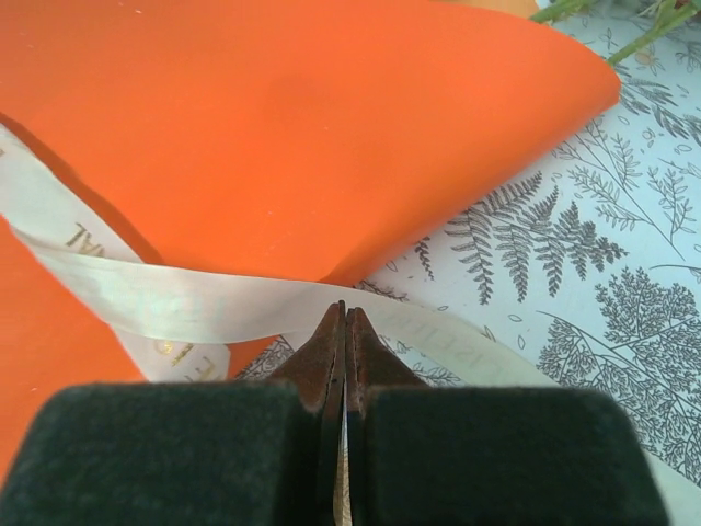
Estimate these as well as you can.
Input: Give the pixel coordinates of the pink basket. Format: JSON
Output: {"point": null}
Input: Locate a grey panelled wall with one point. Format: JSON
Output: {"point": null}
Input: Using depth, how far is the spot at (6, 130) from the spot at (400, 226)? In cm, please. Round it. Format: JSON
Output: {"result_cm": 18}
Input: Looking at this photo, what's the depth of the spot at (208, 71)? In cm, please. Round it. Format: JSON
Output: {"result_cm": 22}
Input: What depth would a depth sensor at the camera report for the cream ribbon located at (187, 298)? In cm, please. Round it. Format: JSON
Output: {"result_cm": 15}
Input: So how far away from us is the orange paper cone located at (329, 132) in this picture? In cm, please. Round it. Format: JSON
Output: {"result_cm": 21}
